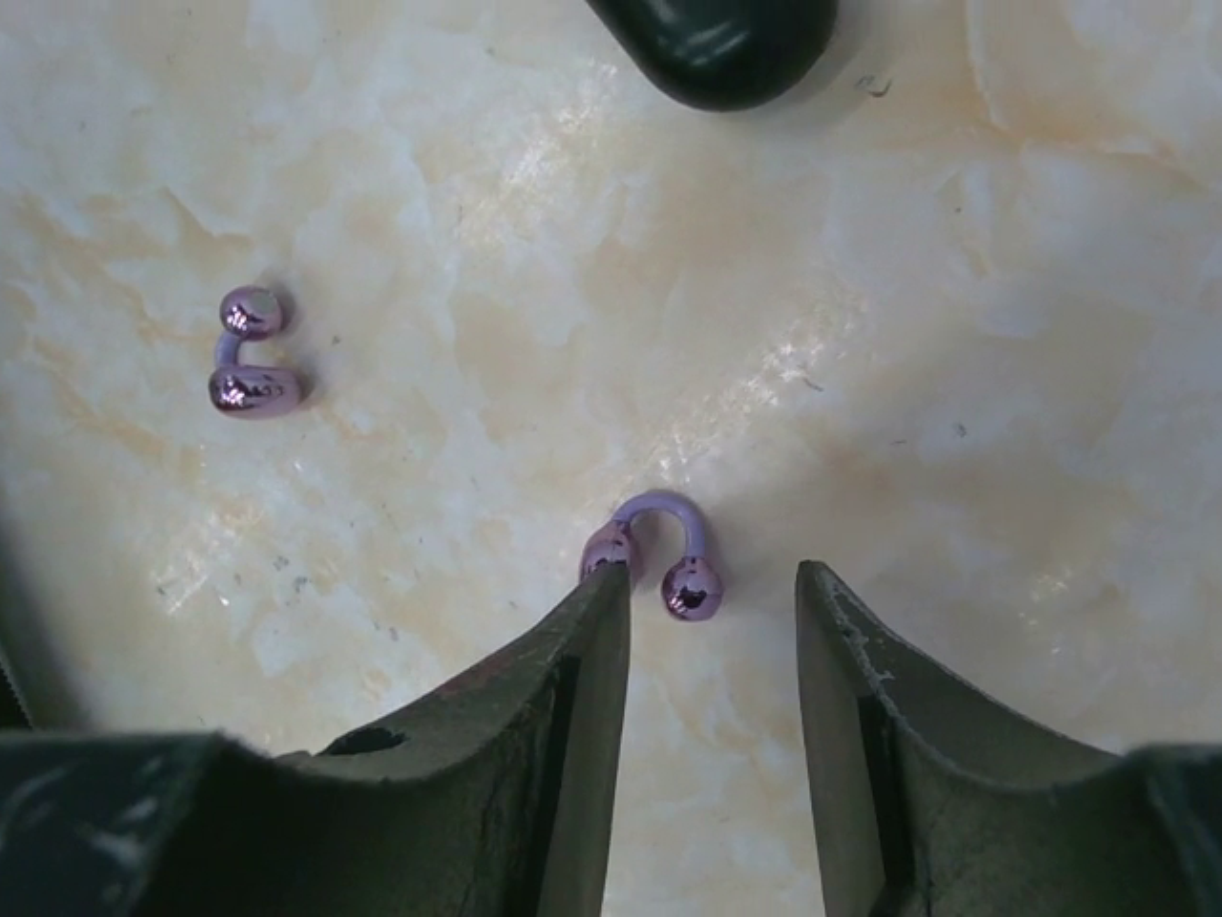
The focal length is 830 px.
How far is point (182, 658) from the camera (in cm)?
21.7
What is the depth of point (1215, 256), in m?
0.142
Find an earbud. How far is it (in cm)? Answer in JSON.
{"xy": [254, 392], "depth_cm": 18.2}
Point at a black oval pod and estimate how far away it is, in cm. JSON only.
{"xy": [726, 52], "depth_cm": 14.0}
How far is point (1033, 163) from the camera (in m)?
0.147
